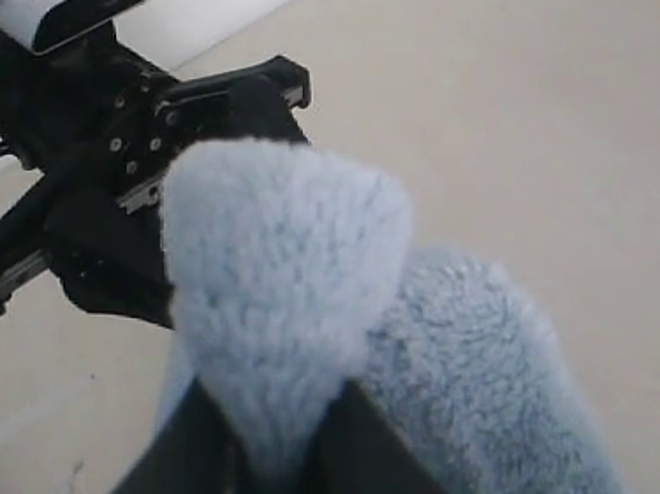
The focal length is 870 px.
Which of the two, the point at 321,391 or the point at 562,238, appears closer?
the point at 321,391

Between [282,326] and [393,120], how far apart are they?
0.611 m

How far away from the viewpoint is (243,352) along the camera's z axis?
3.90 inches

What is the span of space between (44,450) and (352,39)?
1.520 feet

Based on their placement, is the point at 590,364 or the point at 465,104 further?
the point at 465,104

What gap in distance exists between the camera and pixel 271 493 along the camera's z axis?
91 millimetres

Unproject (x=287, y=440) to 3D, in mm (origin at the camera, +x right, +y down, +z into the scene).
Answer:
(-4, 20, 92)

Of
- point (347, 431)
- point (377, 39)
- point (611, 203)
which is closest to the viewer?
point (347, 431)

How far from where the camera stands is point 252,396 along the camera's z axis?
96 mm

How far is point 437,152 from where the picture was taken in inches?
25.48

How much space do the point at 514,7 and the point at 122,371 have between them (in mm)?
450

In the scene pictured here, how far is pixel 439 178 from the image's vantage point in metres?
0.625

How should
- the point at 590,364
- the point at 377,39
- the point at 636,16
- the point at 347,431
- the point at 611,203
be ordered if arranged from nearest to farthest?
1. the point at 347,431
2. the point at 590,364
3. the point at 611,203
4. the point at 636,16
5. the point at 377,39

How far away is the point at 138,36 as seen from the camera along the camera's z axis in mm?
871

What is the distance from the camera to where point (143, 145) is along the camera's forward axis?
1.120 feet

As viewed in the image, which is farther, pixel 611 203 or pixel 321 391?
pixel 611 203

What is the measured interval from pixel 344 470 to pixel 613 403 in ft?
1.291

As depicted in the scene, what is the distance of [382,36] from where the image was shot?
0.805 meters

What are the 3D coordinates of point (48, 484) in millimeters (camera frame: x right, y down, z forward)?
(-177, 148, 552)

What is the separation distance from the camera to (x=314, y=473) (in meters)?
0.087

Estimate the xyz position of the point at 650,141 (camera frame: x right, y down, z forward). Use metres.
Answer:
(0.205, -0.069, 0.572)

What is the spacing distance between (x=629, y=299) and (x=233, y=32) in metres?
0.566

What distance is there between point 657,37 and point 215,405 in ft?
2.077
